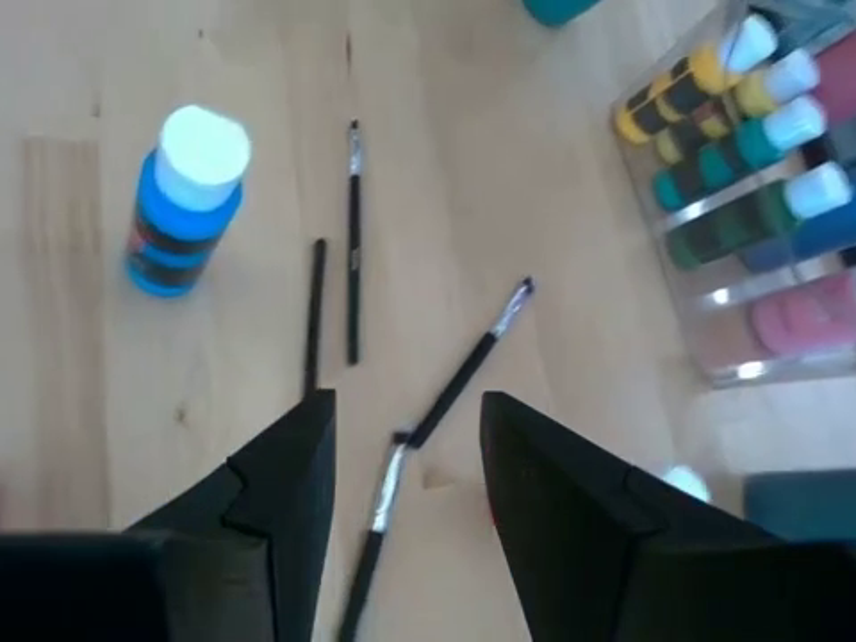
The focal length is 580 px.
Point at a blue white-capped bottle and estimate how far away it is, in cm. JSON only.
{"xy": [195, 166], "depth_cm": 17.3}
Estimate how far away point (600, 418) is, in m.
0.346
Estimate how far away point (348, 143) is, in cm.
32.5
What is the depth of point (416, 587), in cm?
26.7
